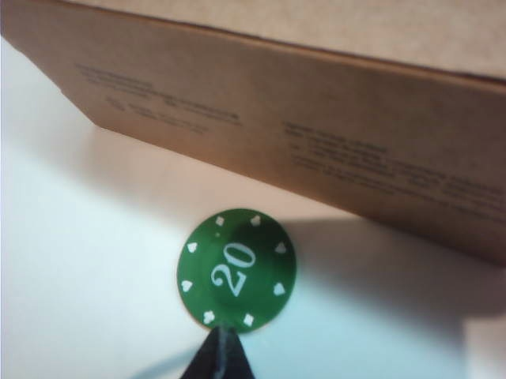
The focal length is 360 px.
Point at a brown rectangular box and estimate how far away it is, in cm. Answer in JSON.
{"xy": [317, 119], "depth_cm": 7.3}
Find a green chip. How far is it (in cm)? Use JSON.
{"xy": [236, 269], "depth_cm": 11.3}
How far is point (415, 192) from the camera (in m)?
0.082
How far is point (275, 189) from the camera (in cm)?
12.2
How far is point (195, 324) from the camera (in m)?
0.111
